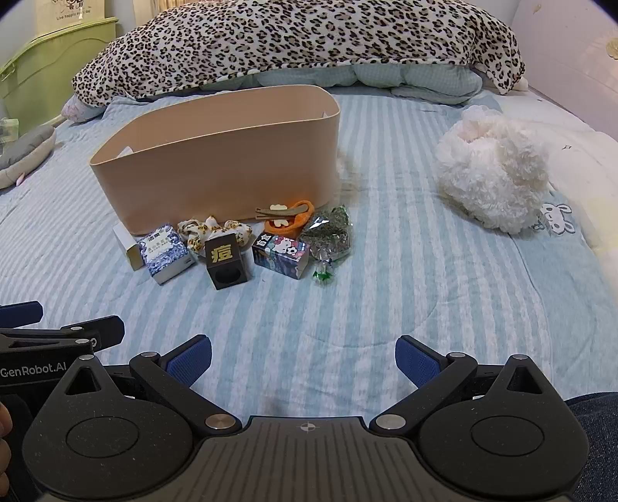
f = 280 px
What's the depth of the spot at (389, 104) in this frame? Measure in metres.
0.630 metres
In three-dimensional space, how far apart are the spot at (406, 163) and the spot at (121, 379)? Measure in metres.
0.454 metres
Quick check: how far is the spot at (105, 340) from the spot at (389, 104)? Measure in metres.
0.755 metres
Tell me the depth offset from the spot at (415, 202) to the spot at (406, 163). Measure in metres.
0.065 metres
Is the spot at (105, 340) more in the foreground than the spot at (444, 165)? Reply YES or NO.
YES
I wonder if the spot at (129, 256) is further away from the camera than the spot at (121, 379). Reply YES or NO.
YES
